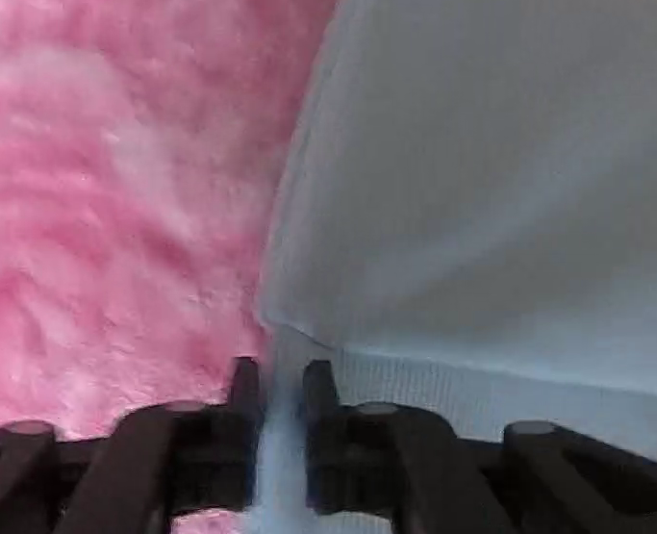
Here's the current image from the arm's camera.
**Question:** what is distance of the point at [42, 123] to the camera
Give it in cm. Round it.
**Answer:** 19 cm.

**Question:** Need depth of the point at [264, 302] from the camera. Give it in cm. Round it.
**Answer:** 18 cm.

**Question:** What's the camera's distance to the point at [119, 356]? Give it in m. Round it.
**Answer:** 0.18 m.

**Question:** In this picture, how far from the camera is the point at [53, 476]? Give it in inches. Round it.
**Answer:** 3 in.

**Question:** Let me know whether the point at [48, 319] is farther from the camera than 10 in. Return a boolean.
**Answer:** False

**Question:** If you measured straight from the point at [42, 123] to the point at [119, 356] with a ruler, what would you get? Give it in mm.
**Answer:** 69 mm.

